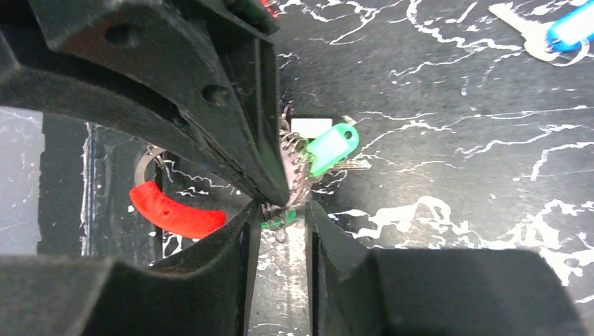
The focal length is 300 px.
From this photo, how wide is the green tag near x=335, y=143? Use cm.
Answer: Roughly 1.9 centimetres.
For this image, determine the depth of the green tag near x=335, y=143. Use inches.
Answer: Roughly 7.4 inches.
